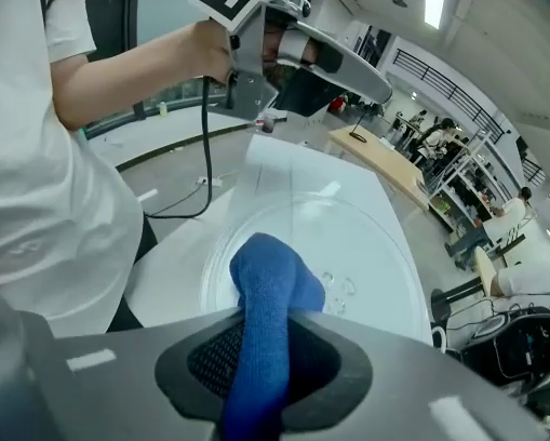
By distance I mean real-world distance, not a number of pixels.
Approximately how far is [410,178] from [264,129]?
6.847 feet

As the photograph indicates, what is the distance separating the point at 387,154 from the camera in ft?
4.37

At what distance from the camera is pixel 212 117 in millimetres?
1882

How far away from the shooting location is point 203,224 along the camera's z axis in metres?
0.42

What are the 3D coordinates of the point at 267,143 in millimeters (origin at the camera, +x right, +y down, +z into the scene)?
(-14, -148, 295)

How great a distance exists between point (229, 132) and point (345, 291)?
251.9cm

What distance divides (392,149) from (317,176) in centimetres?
179.7

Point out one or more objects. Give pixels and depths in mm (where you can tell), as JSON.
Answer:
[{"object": "plate", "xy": [370, 242]}, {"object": "cloth", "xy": [266, 303], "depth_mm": 70}]

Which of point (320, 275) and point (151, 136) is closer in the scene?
point (320, 275)

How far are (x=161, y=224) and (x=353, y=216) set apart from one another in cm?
141.1

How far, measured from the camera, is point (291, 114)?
9.026 ft

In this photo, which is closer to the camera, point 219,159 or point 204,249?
point 204,249

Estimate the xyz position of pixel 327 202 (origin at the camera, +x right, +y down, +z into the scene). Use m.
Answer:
(0.072, -0.025, 0.215)

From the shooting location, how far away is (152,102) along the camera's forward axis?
1.40m

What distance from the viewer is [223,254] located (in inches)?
5.78

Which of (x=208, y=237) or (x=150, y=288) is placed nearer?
(x=150, y=288)

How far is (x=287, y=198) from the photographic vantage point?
0.683 feet

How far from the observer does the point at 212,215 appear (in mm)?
446
